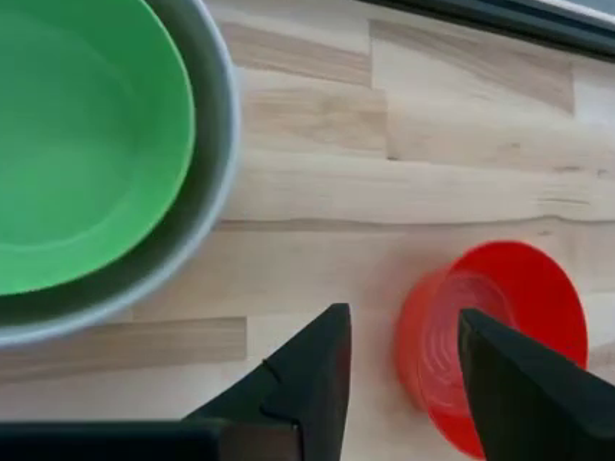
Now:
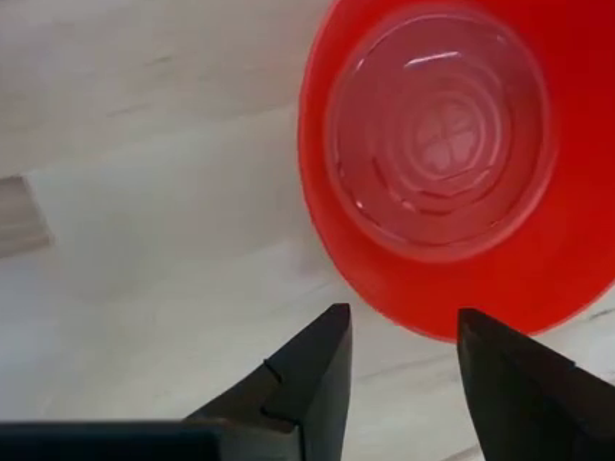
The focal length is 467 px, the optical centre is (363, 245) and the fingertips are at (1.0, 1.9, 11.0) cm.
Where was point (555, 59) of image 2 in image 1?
[519, 308]
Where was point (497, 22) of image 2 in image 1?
[493, 284]
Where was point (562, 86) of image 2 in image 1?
[522, 323]
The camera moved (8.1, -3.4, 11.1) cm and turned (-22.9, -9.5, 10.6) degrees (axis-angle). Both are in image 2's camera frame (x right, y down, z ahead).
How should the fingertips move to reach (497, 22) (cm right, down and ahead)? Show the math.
In image 1: (493, 284)
Lens distortion: small
With the camera's turn undone = (493, 284) rotated by (22.9, 9.5, -10.6) degrees = (580, 52)
Shift in x = 580 - 497 = 83 px
Pixels from centre = 580 - 363 = 217 px
Depth = (focal length * move right - pixels from centre * move ahead) / shift = (467 * 8.1 - 217 * 11.1) / 83 = (3782.7 - 2408.7) / 83 = 1374 / 83 = 16.6 cm
Right of the camera = (x - centre x) * depth / focal length = (497 - 363) * 16.6 / 467 = 4.8 cm
Down from the camera = (y - centre y) * depth / focal length = (22 - 245) * 16.6 / 467 = -7.9 cm
From the fingertips = (right, down, depth) - fingertips = (4.8, -7.9, 16.6) - (1.0, 1.9, 11.0) = (3.8, -9.8, 5.6) cm
Between the fingers? no
